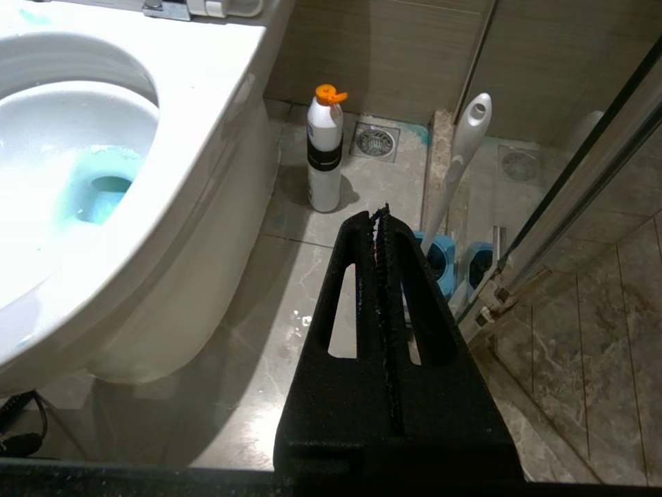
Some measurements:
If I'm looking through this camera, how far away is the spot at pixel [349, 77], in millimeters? It's roughly 931 millimeters from the lens.
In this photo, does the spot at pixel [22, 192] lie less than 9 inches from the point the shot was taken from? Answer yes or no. no
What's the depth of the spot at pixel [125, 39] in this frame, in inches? About 19.2 inches from the camera.
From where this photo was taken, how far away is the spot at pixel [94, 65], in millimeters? About 523 millimeters from the camera.
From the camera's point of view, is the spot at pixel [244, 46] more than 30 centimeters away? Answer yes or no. yes
